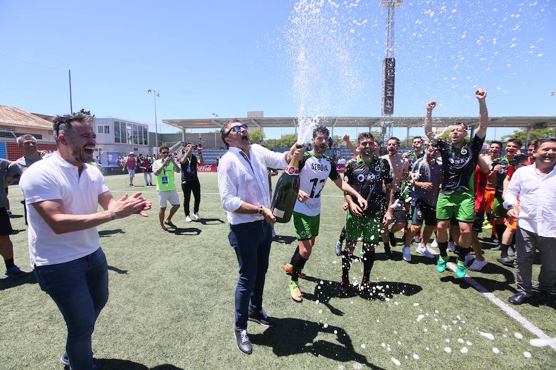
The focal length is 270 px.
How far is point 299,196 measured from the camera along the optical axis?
113 inches

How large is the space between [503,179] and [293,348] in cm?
597

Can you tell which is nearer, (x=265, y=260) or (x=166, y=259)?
(x=265, y=260)

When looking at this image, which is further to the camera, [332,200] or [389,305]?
[332,200]

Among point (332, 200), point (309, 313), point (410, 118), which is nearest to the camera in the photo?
point (309, 313)

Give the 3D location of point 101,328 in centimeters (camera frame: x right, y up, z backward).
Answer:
(-201, -163, -310)

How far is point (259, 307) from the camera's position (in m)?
3.19

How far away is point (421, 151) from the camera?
6.57m

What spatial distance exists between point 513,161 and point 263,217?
599 centimetres

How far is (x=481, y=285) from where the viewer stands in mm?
4156

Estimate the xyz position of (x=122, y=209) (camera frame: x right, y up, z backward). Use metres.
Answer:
(-1.16, -0.18, -2.03)

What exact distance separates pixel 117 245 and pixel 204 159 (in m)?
38.4

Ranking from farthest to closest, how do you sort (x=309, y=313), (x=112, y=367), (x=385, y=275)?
(x=385, y=275), (x=309, y=313), (x=112, y=367)

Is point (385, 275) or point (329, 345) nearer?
point (329, 345)

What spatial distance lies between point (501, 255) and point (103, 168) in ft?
96.9

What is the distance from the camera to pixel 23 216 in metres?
8.84

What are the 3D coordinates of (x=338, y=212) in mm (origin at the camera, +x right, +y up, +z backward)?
(2111, -954, -9461)

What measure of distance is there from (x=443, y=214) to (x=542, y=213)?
3.73 feet

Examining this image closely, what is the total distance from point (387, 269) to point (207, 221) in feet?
17.3

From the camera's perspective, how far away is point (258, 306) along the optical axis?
125 inches

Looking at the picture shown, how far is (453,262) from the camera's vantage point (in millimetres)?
5105

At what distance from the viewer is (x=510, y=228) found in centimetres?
498

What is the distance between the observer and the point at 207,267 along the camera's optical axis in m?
4.77
